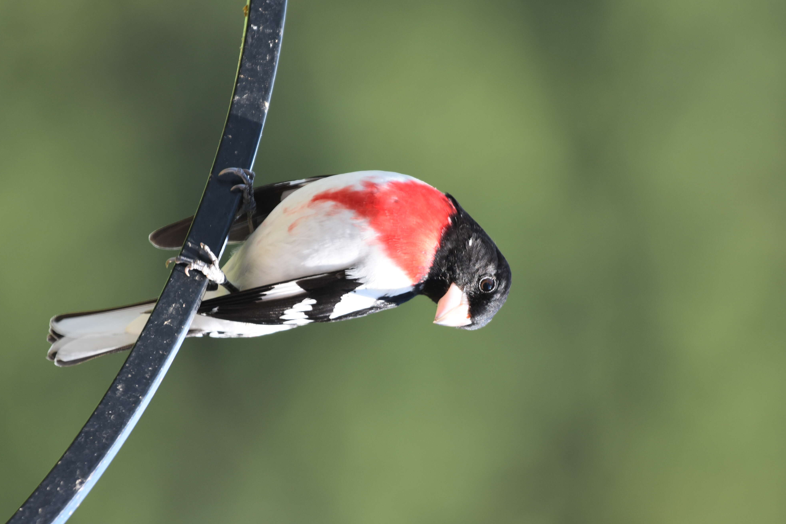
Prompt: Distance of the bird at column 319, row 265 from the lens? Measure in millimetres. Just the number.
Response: 298

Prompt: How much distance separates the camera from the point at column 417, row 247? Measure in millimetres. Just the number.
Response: 309

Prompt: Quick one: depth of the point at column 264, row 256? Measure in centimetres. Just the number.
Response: 30.1

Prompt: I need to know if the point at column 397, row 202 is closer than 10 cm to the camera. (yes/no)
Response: No.

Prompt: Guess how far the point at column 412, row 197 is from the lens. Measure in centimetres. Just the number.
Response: 30.7

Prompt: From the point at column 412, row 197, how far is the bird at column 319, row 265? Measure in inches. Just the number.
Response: 1.8

